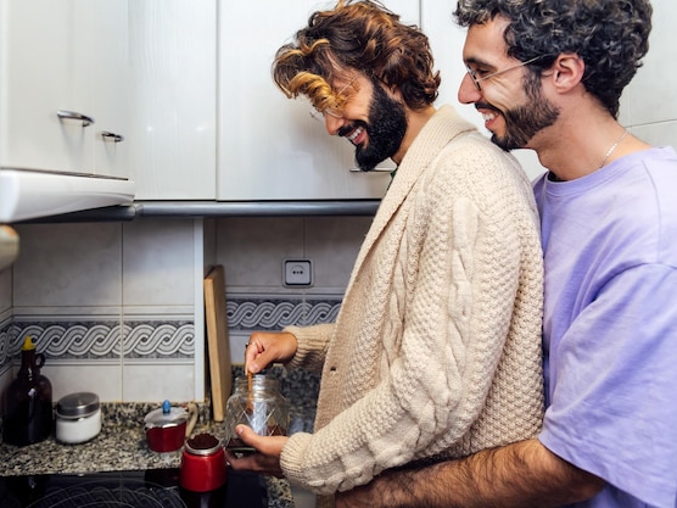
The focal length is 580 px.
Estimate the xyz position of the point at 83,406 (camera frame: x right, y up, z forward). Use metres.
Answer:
(-0.59, -0.35, 1.35)

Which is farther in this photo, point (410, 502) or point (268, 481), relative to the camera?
point (268, 481)

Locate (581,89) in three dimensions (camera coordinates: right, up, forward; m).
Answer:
(0.33, 0.23, 0.80)

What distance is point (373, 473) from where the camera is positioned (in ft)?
2.62

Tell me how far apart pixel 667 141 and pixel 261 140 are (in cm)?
81

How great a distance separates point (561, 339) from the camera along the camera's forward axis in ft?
2.39

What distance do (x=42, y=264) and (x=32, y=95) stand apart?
86 cm

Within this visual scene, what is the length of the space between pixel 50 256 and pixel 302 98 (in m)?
0.73

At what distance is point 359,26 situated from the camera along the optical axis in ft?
3.31

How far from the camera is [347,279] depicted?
1610mm

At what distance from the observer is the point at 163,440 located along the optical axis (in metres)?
1.32

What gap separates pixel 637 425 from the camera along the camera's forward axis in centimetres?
63

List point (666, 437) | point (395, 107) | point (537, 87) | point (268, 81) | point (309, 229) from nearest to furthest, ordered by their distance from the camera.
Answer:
point (666, 437), point (537, 87), point (395, 107), point (268, 81), point (309, 229)

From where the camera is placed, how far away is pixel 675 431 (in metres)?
0.63

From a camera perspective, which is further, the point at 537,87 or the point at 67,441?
the point at 67,441

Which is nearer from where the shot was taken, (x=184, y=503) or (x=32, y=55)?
(x=32, y=55)

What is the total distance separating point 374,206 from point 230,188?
0.31m

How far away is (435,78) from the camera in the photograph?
1053 mm

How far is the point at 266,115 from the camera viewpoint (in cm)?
125

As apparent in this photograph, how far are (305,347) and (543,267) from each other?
56 cm

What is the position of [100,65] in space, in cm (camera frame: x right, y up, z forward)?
(-40, 32, 98)

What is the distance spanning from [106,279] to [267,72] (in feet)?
2.10

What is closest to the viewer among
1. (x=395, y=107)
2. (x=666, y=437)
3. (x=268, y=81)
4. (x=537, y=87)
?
(x=666, y=437)
